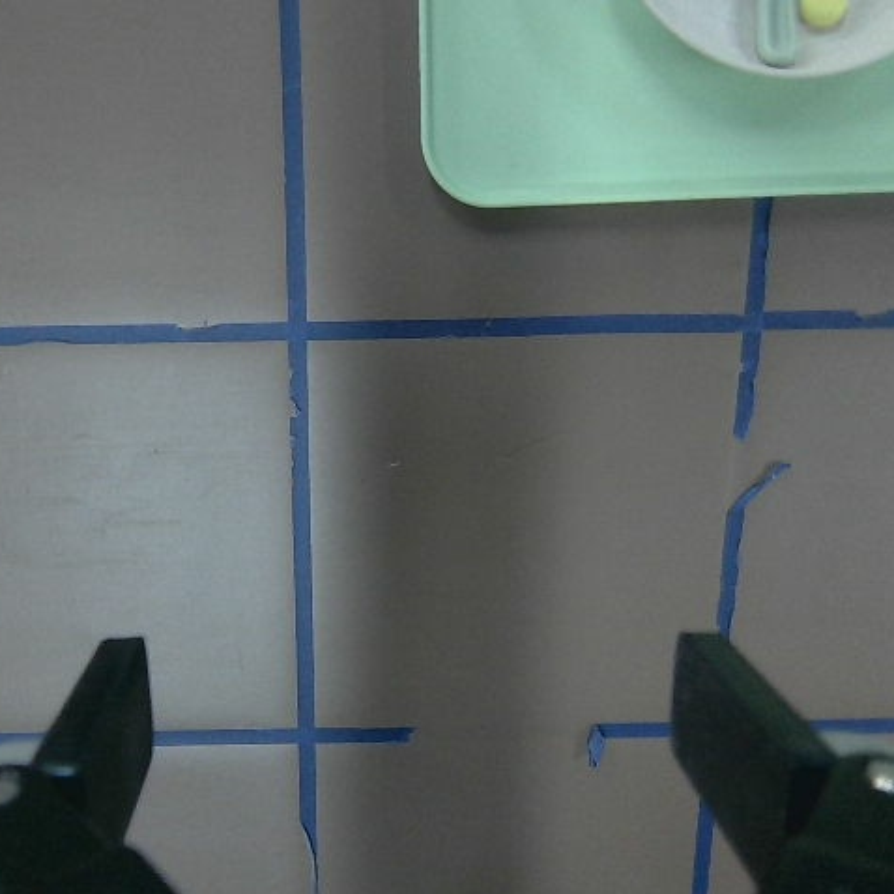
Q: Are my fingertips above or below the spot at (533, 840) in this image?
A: Above
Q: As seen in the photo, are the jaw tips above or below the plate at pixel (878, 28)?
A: Below
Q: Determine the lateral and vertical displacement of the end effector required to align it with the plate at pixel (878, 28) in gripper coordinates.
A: Right by 24.0 centimeters; up by 18.3 centimeters
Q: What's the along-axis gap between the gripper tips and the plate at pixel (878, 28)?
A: Roughly 31.4 centimeters
